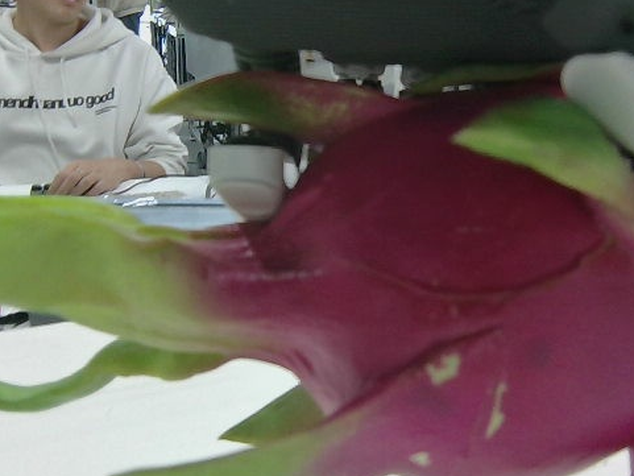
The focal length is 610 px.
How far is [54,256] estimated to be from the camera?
0.120 m

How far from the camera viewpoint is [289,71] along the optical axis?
121 millimetres

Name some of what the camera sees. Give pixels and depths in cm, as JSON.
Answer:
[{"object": "fruit", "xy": [461, 298], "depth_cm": 11.0}, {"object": "seated person", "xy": [53, 61], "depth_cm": 135.3}]

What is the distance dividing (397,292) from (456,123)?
3.3cm

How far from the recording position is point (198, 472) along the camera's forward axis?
0.144m

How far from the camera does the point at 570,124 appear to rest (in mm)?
94

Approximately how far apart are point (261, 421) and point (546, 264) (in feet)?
0.291

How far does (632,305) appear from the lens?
10.7 centimetres

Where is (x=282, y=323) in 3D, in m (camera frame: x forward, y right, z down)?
(0.120, -0.007, 0.017)

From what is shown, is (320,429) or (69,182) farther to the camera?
(69,182)

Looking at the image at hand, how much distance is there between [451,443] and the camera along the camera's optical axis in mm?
118

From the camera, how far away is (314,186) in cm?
11.9

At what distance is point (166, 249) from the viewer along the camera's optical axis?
123 millimetres

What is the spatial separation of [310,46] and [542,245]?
54 mm

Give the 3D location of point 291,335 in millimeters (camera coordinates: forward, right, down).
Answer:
(121, -5, 19)

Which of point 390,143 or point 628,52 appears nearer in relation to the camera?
point 628,52

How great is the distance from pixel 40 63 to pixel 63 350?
1024 mm

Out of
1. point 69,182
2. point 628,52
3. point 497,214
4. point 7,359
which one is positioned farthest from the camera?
point 69,182
